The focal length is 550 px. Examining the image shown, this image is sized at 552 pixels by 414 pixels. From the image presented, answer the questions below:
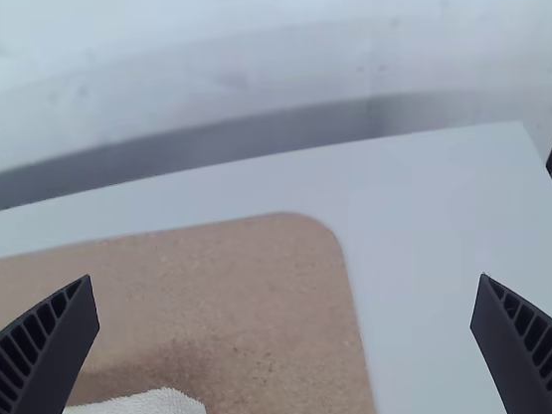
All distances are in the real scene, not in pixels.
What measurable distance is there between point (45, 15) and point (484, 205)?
51.1 cm

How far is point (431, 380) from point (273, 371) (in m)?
0.10

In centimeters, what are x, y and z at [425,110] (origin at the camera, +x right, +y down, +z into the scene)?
(21.2, -13.9, 75.2)

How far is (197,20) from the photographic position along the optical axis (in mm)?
593

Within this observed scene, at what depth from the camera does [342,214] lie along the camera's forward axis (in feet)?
1.26

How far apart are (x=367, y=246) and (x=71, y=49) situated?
44.6cm

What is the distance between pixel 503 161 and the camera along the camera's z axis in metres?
0.40

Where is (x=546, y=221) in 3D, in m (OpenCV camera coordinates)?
(0.198, 0.009, 0.360)

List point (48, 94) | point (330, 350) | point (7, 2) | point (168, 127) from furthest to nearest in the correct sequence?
1. point (168, 127)
2. point (48, 94)
3. point (7, 2)
4. point (330, 350)

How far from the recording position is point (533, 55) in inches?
26.54

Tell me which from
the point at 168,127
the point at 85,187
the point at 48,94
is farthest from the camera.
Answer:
the point at 85,187

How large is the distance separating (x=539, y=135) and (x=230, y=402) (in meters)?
0.74

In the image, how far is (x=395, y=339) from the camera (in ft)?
1.07

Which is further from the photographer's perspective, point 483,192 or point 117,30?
point 117,30

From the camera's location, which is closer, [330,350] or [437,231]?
[330,350]

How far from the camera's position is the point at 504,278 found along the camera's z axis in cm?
33.9

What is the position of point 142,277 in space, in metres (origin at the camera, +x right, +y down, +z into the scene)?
(-0.092, 0.048, 0.368)

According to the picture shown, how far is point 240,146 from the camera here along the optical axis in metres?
0.77

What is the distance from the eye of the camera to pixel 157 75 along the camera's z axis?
651 mm

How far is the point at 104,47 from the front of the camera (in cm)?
60.4

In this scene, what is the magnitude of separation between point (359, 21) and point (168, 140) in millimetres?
306

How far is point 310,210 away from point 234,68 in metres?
0.33

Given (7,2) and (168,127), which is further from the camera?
(168,127)
